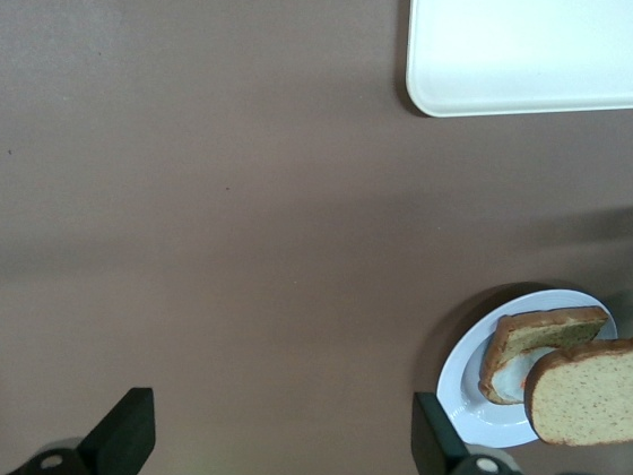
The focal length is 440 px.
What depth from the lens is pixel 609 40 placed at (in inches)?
15.48

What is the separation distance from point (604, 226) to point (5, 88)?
1.864 feet

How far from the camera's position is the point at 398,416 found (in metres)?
0.521

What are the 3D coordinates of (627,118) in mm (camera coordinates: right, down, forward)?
(301, -115, 427)

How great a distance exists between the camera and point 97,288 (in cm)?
39.2

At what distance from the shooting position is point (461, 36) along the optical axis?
368mm

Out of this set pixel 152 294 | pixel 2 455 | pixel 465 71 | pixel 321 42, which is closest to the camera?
pixel 321 42

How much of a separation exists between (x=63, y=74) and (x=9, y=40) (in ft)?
0.127

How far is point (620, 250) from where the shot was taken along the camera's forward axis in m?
0.487

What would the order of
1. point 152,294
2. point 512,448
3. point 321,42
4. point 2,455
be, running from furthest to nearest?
point 512,448, point 2,455, point 152,294, point 321,42

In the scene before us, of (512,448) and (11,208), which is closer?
(11,208)

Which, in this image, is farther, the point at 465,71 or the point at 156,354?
the point at 156,354

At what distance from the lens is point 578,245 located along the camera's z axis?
474 millimetres

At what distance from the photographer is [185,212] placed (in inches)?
15.02

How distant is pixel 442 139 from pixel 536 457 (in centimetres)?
48.1

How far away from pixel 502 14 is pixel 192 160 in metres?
0.284

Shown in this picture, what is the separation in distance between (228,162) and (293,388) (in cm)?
25.6

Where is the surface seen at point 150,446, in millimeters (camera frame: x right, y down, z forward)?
(-58, 73, 149)

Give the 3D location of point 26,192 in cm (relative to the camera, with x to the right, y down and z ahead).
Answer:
(-23.6, -3.6, 35.1)

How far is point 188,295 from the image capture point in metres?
0.412

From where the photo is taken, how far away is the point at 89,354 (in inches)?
16.34

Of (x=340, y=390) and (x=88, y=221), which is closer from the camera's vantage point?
(x=88, y=221)

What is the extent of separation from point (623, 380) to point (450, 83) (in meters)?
0.314
